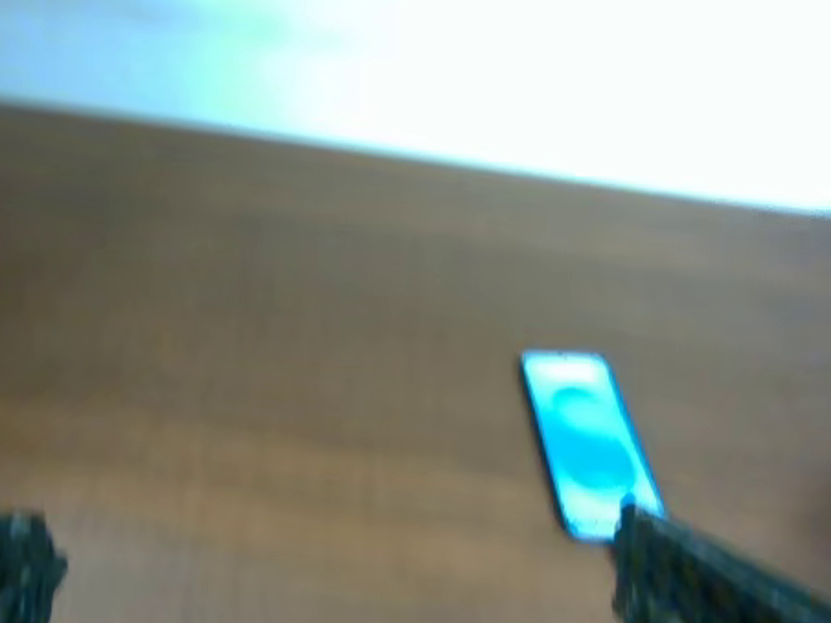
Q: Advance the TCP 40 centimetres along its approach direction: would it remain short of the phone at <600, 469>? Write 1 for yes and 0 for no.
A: 0
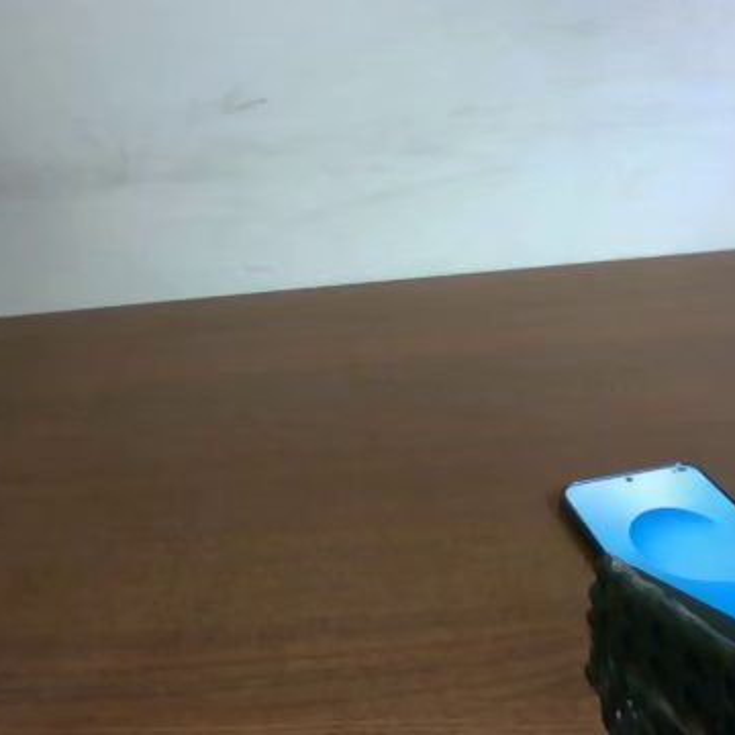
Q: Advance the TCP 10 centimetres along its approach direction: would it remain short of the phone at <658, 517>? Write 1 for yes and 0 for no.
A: 1
